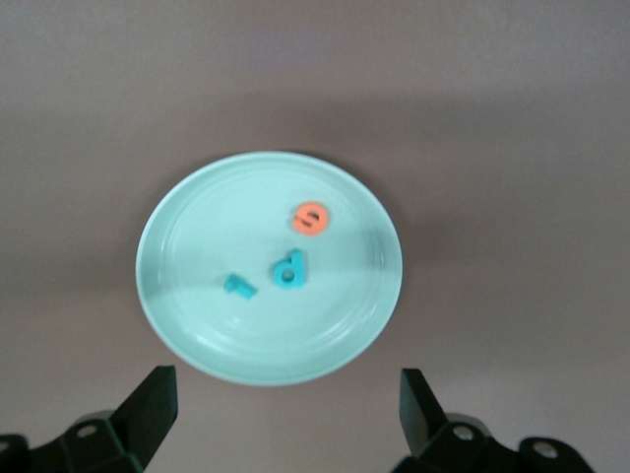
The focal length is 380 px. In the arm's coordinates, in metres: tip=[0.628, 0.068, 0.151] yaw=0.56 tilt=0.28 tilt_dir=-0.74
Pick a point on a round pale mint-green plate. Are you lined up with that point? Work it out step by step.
Round pale mint-green plate: at (221, 224)
Going straight down, the gripper lands at: (286, 244)
Gap right in the picture ≈ -0.049 m
Gap up in the picture ≈ 0.019 m
Picture right, in the arm's axes = (cos(yaw), sin(yaw)) = (cos(0.56), sin(0.56)) = (0.847, 0.531)
Picture up, in the arm's axes = (-sin(yaw), cos(yaw)) = (-0.531, 0.847)
Move = gap right × picture right + gap up × picture up = -0.049 × (0.847, 0.531) + 0.019 × (-0.531, 0.847) = (-0.052, -0.010) m
Target = tip + move = (0.628, 0.068) + (-0.052, -0.010) = (0.576, 0.058) m
Length of the move = √((-0.052)² + (-0.010)²) = 0.053 m
Lined up (within 0.02 m)? 0.053 ≥ 0.02, so no
